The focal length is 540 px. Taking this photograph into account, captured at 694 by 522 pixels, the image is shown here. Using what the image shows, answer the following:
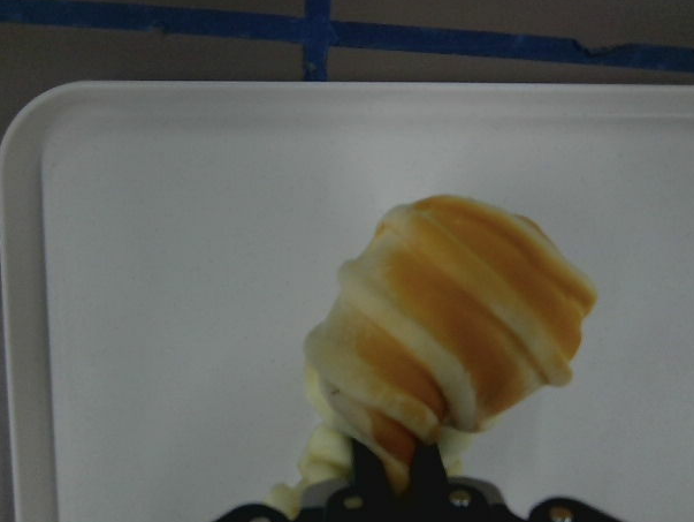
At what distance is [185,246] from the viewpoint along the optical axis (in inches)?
8.32

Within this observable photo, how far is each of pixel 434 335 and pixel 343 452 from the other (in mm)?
37

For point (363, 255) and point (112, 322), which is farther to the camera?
point (112, 322)

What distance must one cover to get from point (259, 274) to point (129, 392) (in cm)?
7.0

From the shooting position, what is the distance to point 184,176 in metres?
0.210

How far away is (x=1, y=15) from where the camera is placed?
204 millimetres

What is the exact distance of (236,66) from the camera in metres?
0.210

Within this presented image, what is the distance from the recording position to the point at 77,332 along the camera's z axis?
21.1cm

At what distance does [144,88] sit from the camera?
201mm

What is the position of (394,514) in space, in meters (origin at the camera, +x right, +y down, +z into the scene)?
(0.010, 0.052, 0.110)

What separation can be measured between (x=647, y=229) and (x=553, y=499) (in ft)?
0.500

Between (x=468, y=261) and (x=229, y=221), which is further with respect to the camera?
(x=229, y=221)

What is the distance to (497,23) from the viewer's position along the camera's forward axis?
0.214m

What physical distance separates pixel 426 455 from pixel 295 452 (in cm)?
9.7

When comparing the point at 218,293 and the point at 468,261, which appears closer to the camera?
the point at 468,261

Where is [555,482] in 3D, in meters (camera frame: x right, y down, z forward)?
(0.088, 0.093, 0.225)

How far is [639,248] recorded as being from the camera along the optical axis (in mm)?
221

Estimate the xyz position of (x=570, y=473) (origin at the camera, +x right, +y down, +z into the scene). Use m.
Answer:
(0.094, 0.090, 0.225)

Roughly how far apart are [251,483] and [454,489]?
126mm

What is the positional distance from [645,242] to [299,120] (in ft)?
0.493

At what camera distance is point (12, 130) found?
0.194 metres
